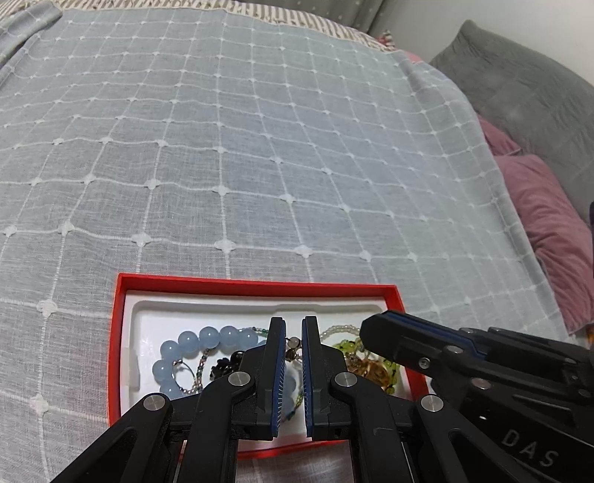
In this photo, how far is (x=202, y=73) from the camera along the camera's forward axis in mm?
421

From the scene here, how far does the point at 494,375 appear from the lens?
0.234 feet

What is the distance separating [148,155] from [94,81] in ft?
0.978

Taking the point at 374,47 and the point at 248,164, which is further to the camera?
the point at 374,47

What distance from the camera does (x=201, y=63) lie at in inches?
17.00

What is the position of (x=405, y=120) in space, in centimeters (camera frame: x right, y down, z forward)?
(26.5, -31.5, 56.9)

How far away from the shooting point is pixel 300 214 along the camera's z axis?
0.278m

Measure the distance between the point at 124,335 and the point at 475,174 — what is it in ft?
2.175

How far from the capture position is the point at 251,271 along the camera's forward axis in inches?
8.35

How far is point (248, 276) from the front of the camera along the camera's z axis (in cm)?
20.8

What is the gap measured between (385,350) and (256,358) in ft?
0.196

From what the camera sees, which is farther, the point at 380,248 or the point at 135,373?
the point at 380,248

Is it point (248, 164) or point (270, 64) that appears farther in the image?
point (270, 64)

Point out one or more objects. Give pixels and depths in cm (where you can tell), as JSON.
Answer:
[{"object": "red box", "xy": [255, 283], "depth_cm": 14.6}, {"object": "checked bedspread", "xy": [260, 149], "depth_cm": 32.8}, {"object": "grey pillow", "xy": [530, 97]}, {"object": "green bead strand", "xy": [389, 366]}]

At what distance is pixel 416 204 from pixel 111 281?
0.406 metres

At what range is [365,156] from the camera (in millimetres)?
435

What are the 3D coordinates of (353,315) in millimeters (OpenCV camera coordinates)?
(38, 45, 173)

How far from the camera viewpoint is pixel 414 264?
0.303 m
